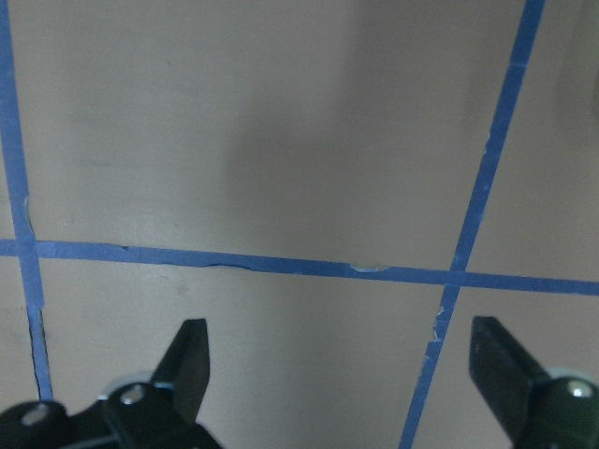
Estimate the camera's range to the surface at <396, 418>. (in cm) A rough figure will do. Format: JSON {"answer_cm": 29}
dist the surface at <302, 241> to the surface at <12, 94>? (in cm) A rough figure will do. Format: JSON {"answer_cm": 15}
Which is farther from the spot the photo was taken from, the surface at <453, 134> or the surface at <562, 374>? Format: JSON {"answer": "surface at <562, 374>"}
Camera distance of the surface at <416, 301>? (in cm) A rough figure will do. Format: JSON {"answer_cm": 26}
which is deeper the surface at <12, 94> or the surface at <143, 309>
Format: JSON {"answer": "surface at <143, 309>"}
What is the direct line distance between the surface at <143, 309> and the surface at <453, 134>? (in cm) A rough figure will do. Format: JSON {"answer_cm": 19}
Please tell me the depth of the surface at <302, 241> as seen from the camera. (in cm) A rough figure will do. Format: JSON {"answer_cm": 24}
